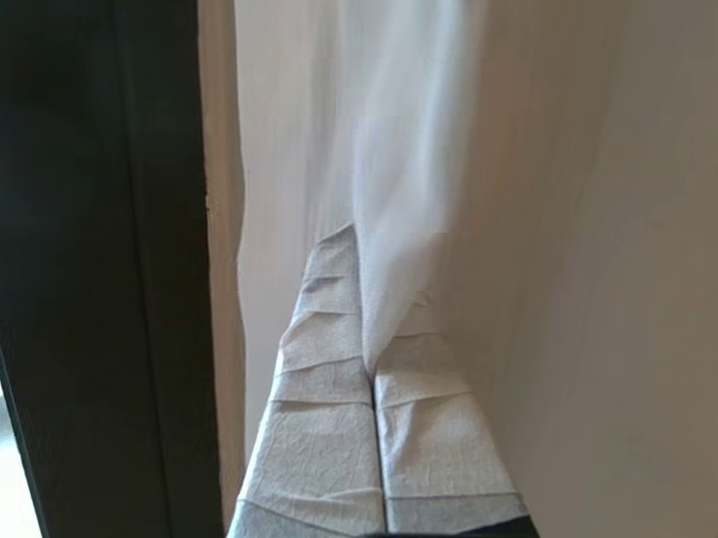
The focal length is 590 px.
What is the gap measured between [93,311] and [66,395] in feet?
0.205

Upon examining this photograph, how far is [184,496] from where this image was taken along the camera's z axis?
42.6 cm

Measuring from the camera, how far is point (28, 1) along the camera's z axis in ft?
0.915

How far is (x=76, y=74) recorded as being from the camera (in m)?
0.299

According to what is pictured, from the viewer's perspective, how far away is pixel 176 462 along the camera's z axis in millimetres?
412

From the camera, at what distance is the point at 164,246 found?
1.149 feet

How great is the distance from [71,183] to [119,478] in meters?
0.214

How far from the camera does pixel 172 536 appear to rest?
0.438m

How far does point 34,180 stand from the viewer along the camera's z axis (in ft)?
1.013

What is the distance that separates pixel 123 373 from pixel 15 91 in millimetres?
182

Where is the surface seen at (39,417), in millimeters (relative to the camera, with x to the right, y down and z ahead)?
(-206, 96, 362)

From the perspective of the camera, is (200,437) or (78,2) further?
(200,437)

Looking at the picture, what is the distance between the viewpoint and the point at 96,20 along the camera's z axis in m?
0.293

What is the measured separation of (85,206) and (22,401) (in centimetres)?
13.5

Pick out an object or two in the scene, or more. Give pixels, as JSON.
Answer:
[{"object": "curtains", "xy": [417, 169]}]

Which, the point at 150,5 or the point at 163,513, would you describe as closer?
the point at 150,5

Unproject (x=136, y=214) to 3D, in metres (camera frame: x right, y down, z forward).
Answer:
(-0.130, -0.031, 0.337)
